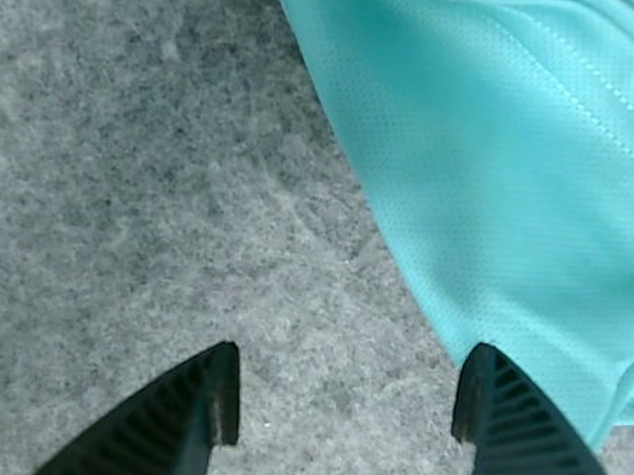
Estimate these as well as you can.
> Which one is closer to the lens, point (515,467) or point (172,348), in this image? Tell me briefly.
Pretty sure it's point (515,467).
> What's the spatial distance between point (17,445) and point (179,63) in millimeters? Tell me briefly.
Just about 100 mm.
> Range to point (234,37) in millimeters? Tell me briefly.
Approximately 151 mm.
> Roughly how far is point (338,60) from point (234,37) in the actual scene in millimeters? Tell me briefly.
I'd say 26 mm.
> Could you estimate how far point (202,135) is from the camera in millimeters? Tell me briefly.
Maybe 152 mm.
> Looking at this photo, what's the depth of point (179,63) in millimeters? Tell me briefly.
About 150 mm.
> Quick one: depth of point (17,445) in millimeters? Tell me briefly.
About 154 mm from the camera.
